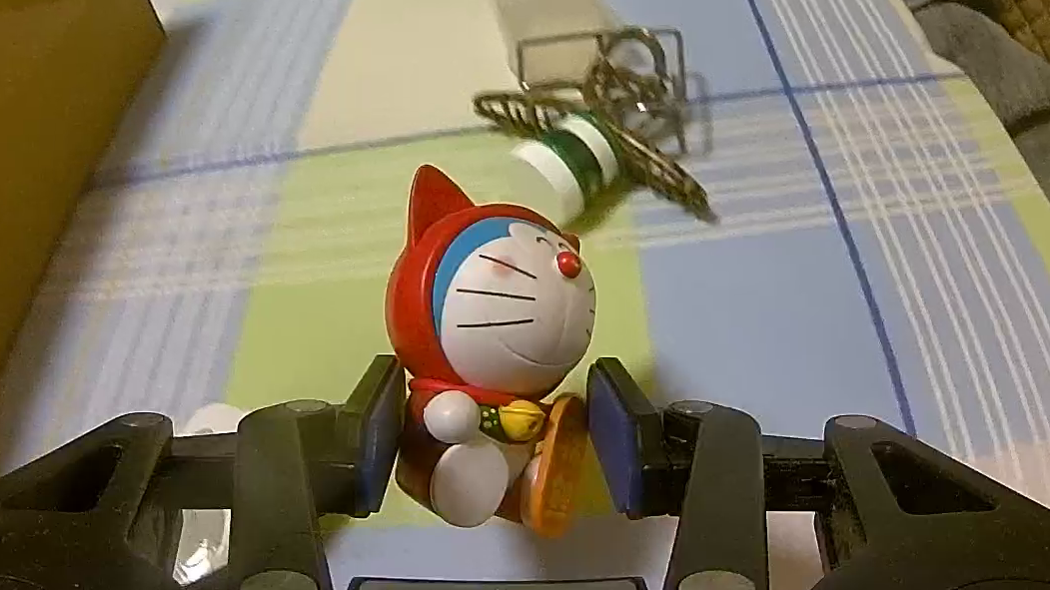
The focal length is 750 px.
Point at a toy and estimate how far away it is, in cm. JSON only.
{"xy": [490, 291], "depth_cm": 12.8}
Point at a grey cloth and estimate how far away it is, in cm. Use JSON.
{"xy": [1028, 93], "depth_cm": 53.7}
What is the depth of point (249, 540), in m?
0.06
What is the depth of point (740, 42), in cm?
33.4
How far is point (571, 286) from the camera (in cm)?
13.3
